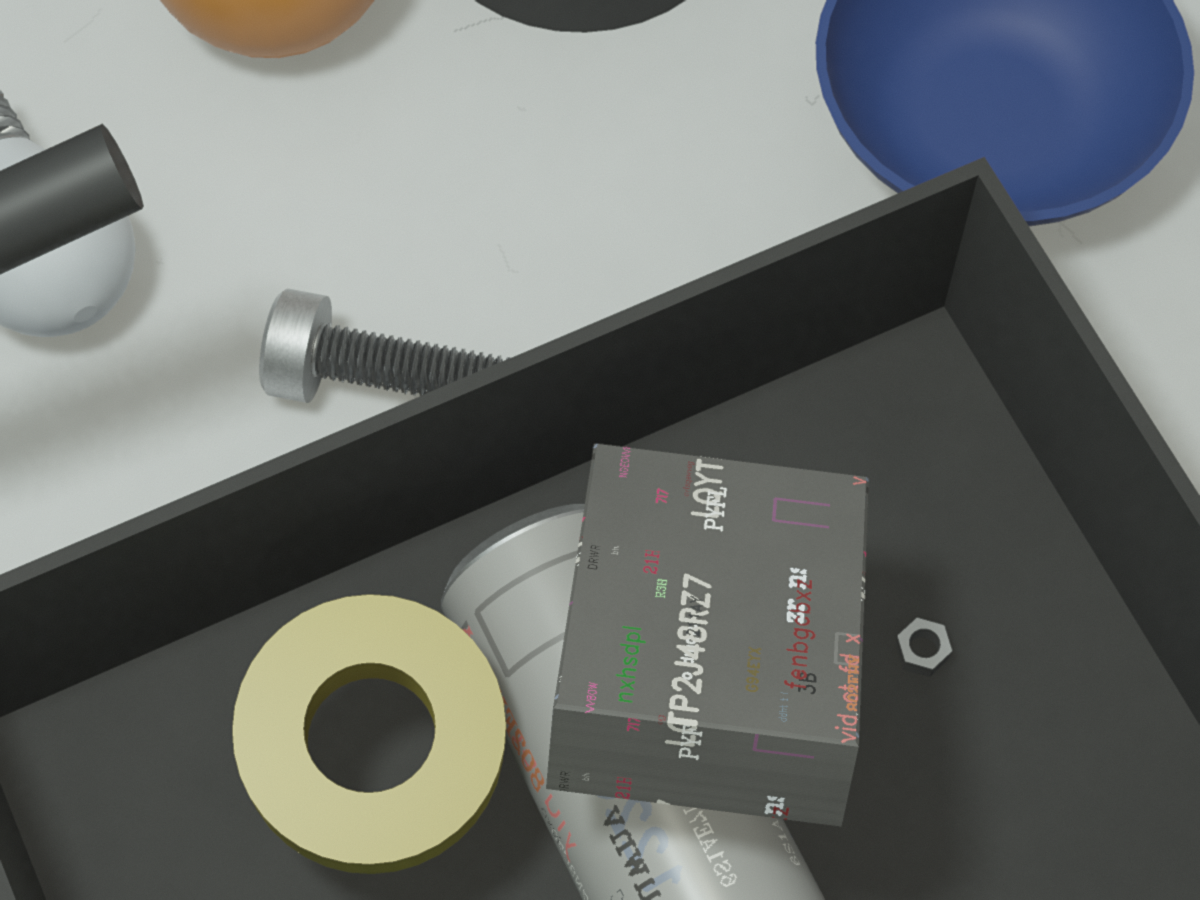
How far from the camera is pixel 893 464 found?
0.698m

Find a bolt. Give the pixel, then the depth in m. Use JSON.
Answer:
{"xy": [349, 354], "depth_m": 0.692}

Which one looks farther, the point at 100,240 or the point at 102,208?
the point at 100,240

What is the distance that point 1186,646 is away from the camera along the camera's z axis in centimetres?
65.2

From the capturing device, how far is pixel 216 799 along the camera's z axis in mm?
658

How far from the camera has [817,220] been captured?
2.411 ft

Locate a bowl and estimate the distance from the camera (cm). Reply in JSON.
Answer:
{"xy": [1009, 92], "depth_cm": 74.9}

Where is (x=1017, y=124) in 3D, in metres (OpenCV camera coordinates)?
(0.123, -0.096, 0.744)

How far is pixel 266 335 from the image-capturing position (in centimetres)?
68.6

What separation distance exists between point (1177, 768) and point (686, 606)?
16.3 cm

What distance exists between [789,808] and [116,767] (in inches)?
7.61

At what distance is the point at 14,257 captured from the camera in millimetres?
581

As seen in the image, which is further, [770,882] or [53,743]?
[53,743]

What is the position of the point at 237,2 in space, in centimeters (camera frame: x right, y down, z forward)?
(-10.2, -12.6, 71.0)

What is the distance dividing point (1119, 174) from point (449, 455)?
0.703ft

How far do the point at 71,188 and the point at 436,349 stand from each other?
0.146 meters

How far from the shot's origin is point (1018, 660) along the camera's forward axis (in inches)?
26.53

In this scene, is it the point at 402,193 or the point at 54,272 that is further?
the point at 402,193

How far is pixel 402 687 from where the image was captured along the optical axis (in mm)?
671
